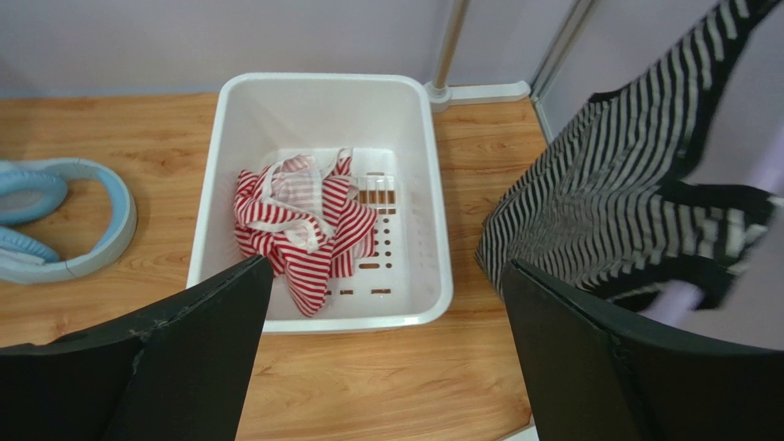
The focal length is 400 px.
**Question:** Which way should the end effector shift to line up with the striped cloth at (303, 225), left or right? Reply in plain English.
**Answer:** The answer is left.

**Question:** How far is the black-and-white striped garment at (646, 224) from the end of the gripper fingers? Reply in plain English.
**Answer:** It's 6.2 inches.

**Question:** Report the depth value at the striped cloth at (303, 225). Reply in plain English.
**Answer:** 18.8 inches, roughly.

